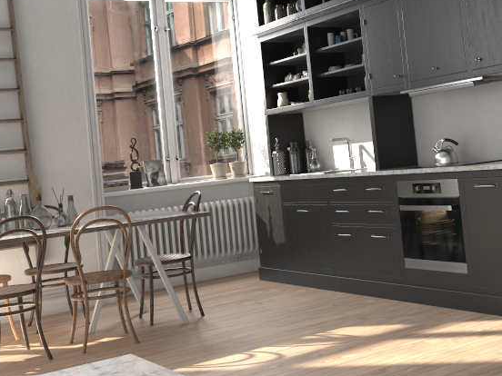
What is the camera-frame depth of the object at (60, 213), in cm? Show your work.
Edges: (52, 187), (58, 226)
True span across the view ≈ 28.7 cm
Span in the image = √((58 − 52)² + (226 − 187)²) = 39 px
Focal length ≈ 810 px
Depth = focal length × true span / span in the image = 810 × 28.7 / 39 = 596.1 cm
